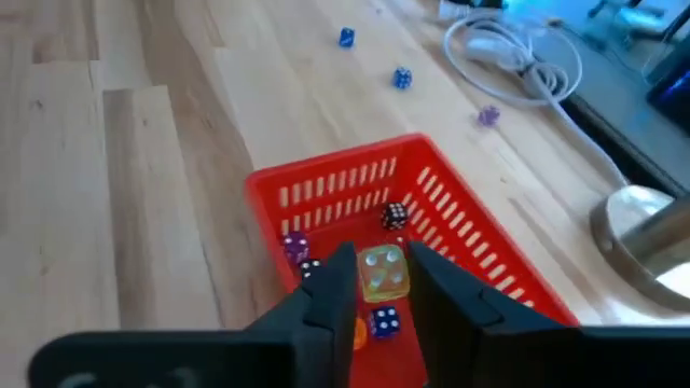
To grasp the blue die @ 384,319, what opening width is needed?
15 millimeters.

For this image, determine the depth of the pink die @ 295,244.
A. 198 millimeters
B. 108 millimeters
A. 198 millimeters

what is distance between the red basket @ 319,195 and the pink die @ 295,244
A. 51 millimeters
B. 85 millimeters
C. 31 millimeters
C. 31 millimeters

